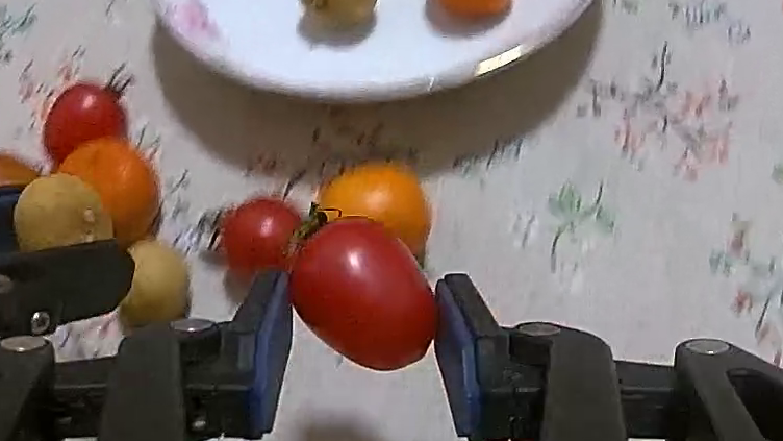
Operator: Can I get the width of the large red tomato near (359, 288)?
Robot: 3.1 cm
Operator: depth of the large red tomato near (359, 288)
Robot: 13.7 cm
